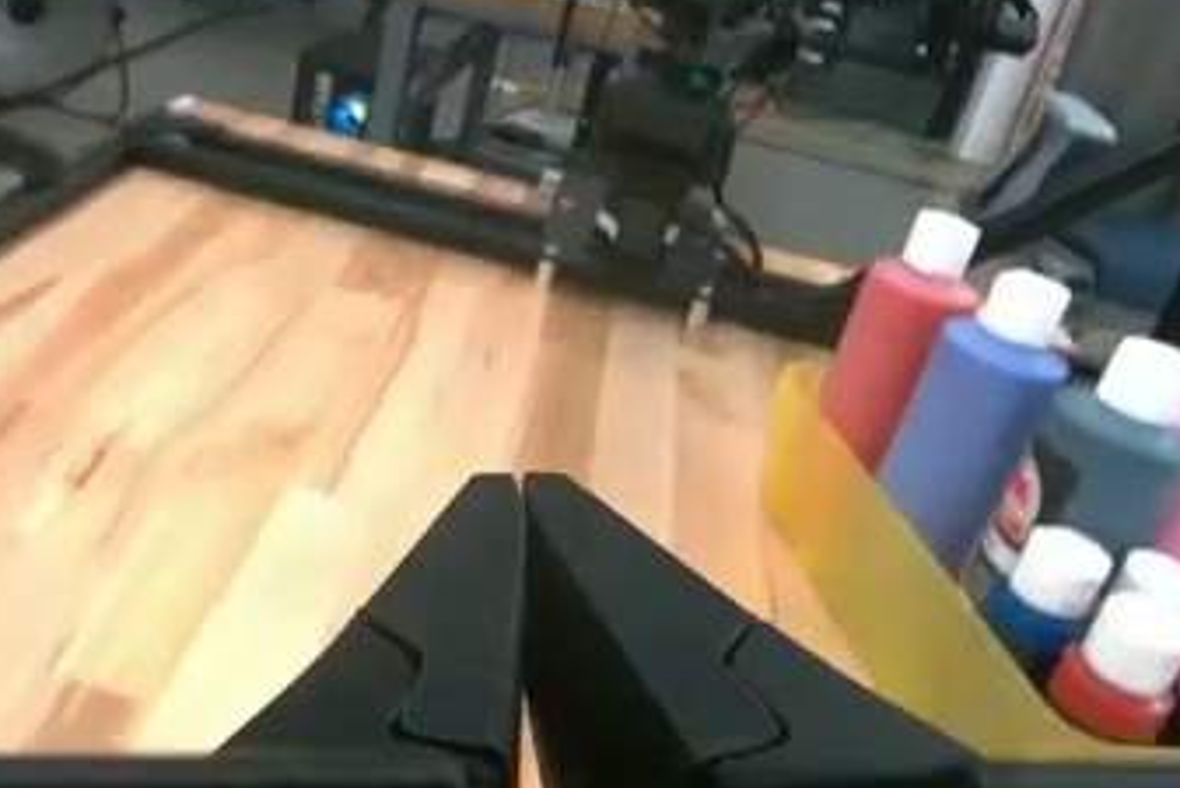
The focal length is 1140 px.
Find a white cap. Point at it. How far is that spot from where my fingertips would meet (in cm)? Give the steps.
Where the fingertips would meet: pixel (539, 510), depth ≈ 11.0 cm
White cap: pixel (1139, 646), depth ≈ 36.4 cm
Forward = object depth − fingertip depth = 36.4 − 11.0 = 25.4 cm
Right of the fingertips ≈ 21.8 cm
Down from the fingertips ≈ 8.9 cm
Total distance = √(forward² + right² + down²) = √(25.4² + 21.8² + 8.9²) = 34.6 cm
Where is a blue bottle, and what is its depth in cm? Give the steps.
Pixel: (992, 383)
Edges: (914, 525), (1045, 281)
Size in the image = √((1045 − 914)² + (525 − 281)²) = 277 px
True size ≈ 11.1 cm
Distance = focal length × true size ÷ size in the image = 1140 × 11.1 ÷ 277 = 45.7 cm
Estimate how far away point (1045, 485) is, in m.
0.414
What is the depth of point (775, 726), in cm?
6.1
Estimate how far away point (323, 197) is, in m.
0.822
